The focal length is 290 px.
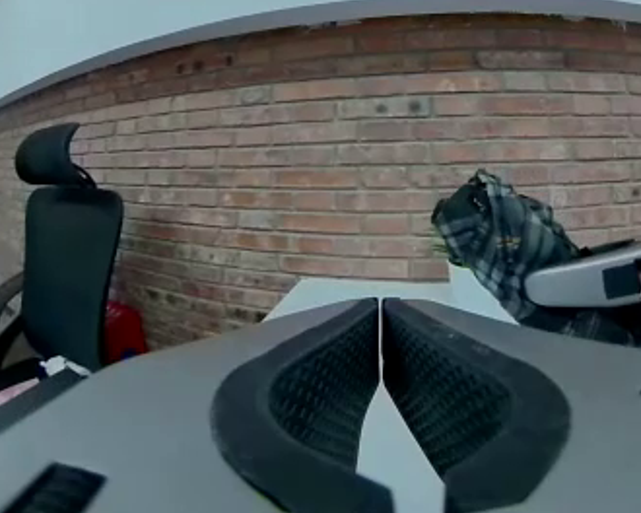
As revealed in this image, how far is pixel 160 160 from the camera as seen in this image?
903 millimetres

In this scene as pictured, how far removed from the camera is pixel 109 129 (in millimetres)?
953

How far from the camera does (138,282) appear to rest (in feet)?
3.636

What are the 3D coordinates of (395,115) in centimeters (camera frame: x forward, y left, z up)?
(63.8, -17.8, 33.8)

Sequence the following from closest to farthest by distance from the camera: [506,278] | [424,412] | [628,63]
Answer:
[424,412] < [506,278] < [628,63]

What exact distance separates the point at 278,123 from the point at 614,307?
77.8 cm

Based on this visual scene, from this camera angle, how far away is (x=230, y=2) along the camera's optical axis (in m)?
0.539

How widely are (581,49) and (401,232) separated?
0.690 metres

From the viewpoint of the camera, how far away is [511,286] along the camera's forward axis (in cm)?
19.1

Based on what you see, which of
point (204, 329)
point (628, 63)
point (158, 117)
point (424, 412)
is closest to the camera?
point (424, 412)

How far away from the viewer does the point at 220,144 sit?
811 millimetres

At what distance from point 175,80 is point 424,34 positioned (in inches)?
30.65

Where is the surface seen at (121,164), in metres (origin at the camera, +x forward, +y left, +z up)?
(0.973, 0.740, 0.285)

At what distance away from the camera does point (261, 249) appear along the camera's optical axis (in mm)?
870

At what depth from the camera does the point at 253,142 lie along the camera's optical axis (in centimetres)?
77.6

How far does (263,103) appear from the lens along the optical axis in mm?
733

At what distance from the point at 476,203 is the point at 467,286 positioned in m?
0.452

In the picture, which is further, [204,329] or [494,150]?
[204,329]

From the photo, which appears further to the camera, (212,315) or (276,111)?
(212,315)

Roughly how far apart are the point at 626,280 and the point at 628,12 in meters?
0.799

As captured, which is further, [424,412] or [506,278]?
[506,278]

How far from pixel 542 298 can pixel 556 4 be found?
0.704m

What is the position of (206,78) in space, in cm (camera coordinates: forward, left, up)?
(76.3, 36.6, 50.4)
